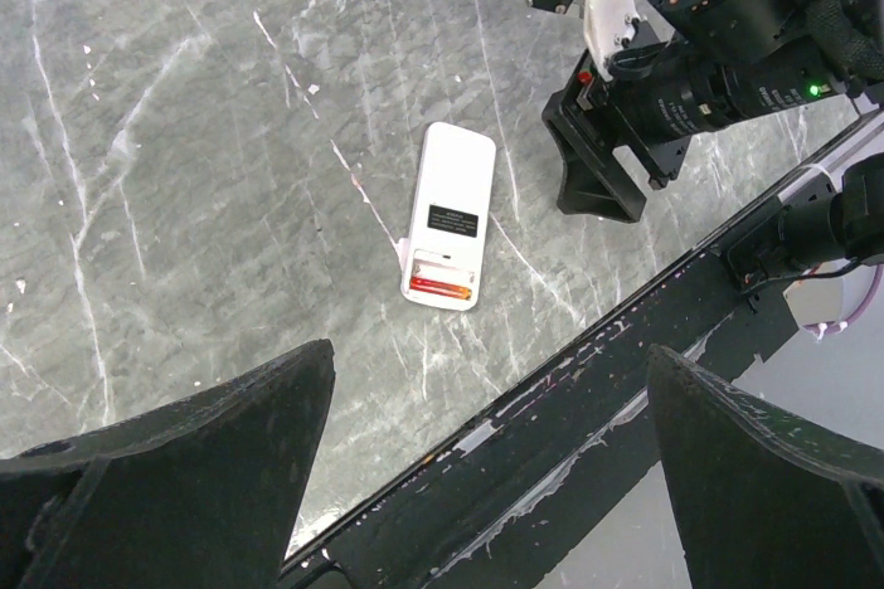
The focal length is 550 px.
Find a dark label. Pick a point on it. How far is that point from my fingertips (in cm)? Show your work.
Where the fingertips would meet: pixel (487, 354), depth ≈ 14.9 cm
Dark label: pixel (450, 220), depth ≈ 38.5 cm
Ahead = object depth - fingertip depth = 38.5 - 14.9 = 23.6 cm
Right of the fingertips ≈ -3.6 cm
Down from the fingertips ≈ -6.7 cm
Total distance = √(ahead² + right² + down²) = √(23.6² + (-3.6)² + (-6.7)²) = 24.8 cm
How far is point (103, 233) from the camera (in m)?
0.31
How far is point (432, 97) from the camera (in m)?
0.41
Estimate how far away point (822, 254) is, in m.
0.51
